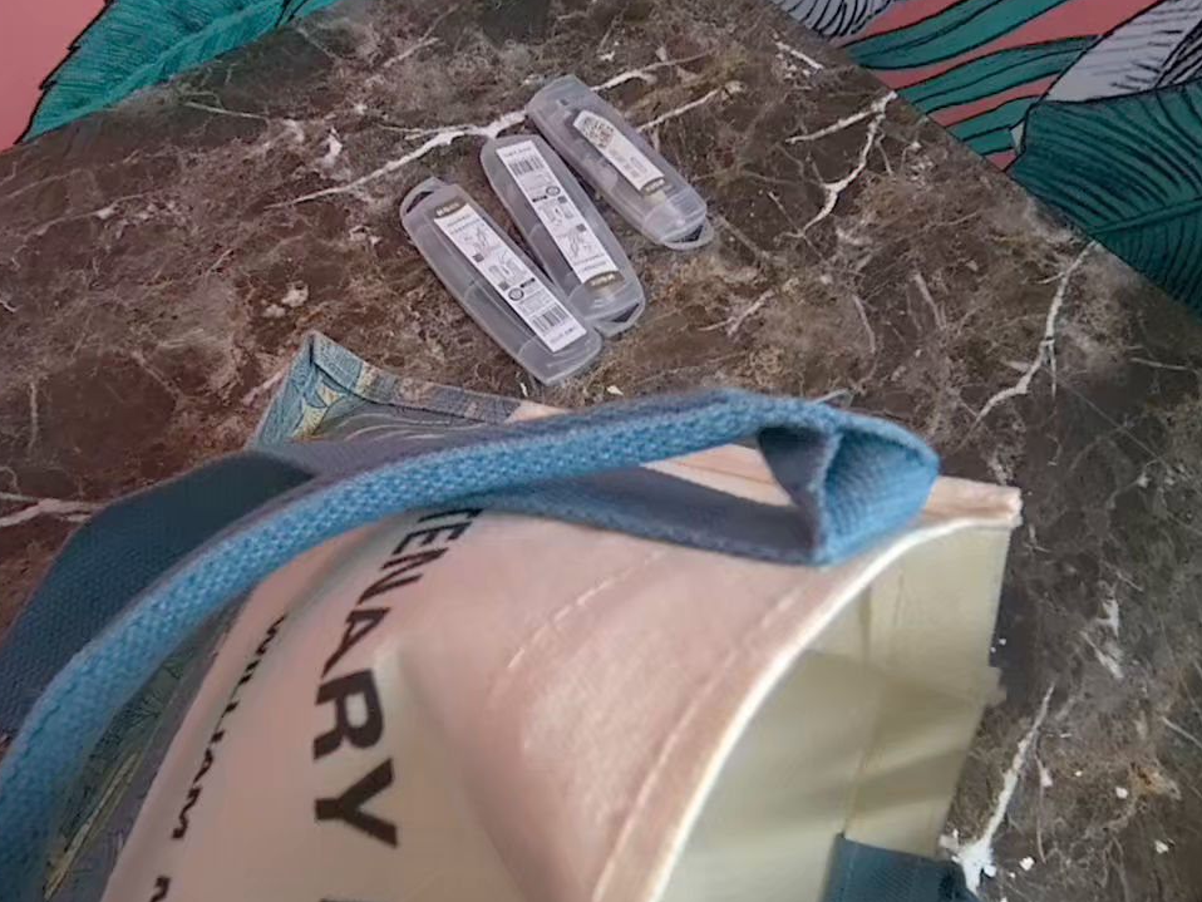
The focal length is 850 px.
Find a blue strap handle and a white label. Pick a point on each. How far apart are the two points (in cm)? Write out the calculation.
Blue strap handle: at (558, 466), depth ≈ 11.8 cm
White label: at (483, 246), depth ≈ 47.5 cm
Gap in the image plane ≈ 14.4 cm
Depth gap = 47.5 - 11.8 = 35.7 cm
Total distance = sqrt(gap in the image plane^2 + depth gap^2) = sqrt(14.4^2 + 35.7^2) = 38.5 cm
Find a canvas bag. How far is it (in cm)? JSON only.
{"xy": [467, 696], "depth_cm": 10.2}
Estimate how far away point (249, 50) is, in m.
0.534
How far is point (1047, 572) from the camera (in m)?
0.463
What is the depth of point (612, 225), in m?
0.523
